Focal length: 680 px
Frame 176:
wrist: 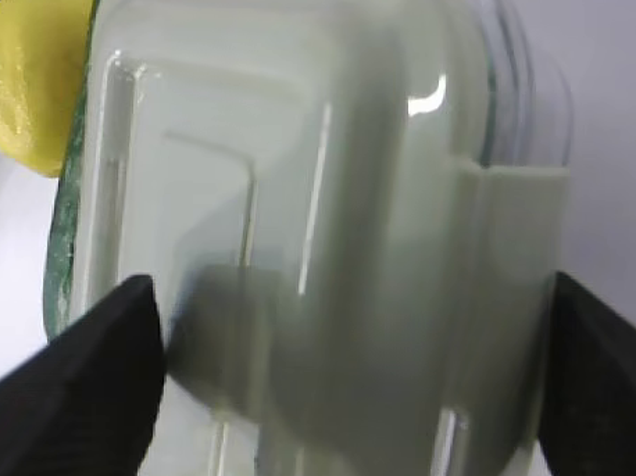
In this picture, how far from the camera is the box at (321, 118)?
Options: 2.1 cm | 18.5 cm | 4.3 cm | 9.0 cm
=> 9.0 cm
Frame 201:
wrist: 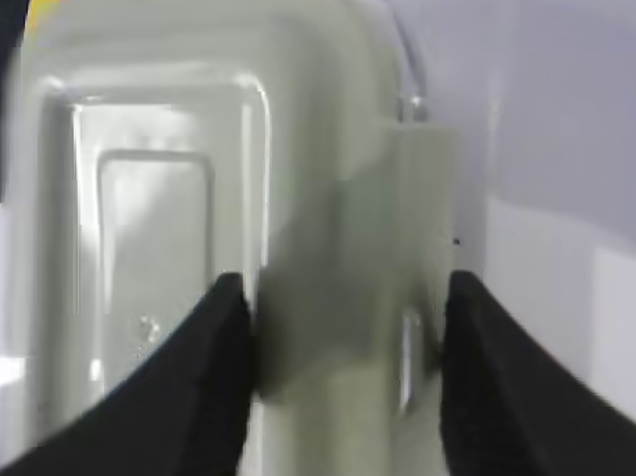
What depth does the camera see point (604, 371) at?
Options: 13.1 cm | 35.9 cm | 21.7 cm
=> 13.1 cm
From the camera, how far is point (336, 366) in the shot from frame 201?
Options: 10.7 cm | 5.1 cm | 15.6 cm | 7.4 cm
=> 10.7 cm
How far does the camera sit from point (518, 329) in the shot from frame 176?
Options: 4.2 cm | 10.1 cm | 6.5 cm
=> 10.1 cm
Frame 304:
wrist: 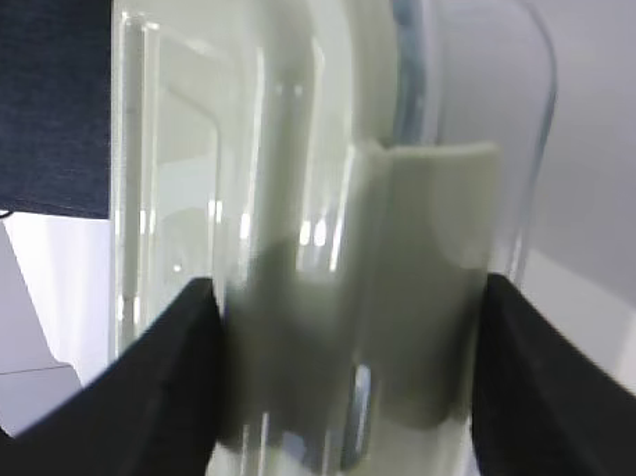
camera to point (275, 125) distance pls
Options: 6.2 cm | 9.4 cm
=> 9.4 cm
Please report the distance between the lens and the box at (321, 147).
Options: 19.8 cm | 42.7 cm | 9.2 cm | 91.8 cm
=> 9.2 cm
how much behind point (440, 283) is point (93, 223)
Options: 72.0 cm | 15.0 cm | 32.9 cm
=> 32.9 cm
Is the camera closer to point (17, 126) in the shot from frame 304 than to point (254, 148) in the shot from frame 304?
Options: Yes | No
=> No
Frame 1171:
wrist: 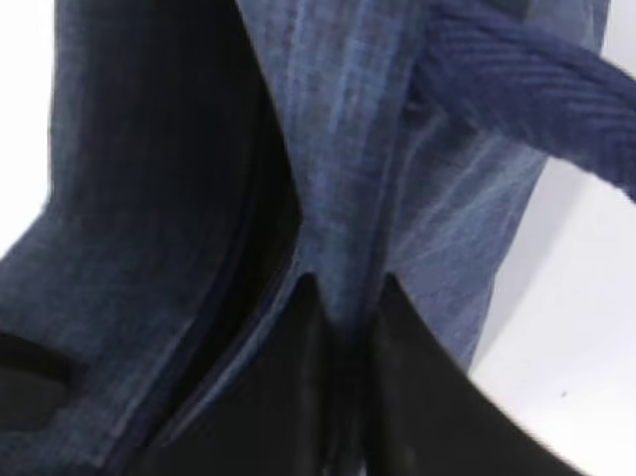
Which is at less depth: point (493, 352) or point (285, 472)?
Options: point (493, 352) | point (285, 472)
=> point (285, 472)
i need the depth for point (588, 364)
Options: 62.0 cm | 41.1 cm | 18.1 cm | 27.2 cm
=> 27.2 cm
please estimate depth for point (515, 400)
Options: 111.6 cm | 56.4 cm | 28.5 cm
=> 28.5 cm
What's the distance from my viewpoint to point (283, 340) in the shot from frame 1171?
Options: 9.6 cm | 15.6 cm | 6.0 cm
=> 9.6 cm
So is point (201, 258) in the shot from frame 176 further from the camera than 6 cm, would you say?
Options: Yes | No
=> Yes
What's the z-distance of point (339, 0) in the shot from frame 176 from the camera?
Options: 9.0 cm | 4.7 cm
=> 9.0 cm
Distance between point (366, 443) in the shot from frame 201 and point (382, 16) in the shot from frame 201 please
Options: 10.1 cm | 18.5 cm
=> 10.1 cm
